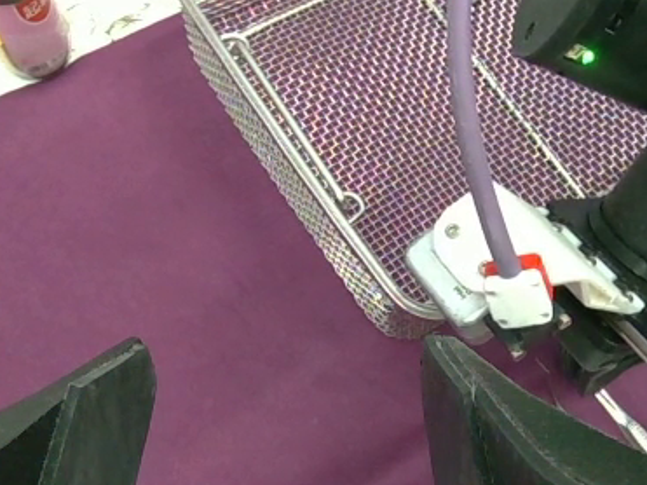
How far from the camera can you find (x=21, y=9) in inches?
14.32

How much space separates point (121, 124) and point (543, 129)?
26.7cm

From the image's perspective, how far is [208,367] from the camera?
36.6 centimetres

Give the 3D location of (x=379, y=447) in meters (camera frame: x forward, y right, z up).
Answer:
(0.360, 0.030, -0.109)

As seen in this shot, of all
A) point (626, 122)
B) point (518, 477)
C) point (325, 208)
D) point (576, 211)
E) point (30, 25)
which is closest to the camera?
point (518, 477)

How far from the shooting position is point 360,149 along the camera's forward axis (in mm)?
424

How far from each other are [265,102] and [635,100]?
23.9cm

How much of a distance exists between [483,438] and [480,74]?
395 mm

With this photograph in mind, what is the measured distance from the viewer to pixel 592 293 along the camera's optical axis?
24.9 cm

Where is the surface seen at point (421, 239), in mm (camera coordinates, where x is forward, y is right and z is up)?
(259, 37, 1)

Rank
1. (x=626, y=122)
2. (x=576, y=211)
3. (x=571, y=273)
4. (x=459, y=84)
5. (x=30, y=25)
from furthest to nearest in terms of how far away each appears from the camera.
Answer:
(x=626, y=122), (x=30, y=25), (x=576, y=211), (x=571, y=273), (x=459, y=84)

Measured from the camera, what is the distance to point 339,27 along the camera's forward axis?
1.490ft

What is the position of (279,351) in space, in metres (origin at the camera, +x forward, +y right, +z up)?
(0.374, -0.024, -0.060)

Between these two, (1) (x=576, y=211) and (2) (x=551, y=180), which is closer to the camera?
(1) (x=576, y=211)

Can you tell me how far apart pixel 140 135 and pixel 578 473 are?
376 millimetres

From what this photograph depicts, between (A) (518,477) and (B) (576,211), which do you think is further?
(B) (576,211)

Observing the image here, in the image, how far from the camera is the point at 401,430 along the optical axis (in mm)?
365

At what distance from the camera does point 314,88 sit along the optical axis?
435mm

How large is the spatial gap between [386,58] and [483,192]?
0.268m

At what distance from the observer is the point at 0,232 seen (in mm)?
379

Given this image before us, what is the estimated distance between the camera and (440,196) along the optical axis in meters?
0.419

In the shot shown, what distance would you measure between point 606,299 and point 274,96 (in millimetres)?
246
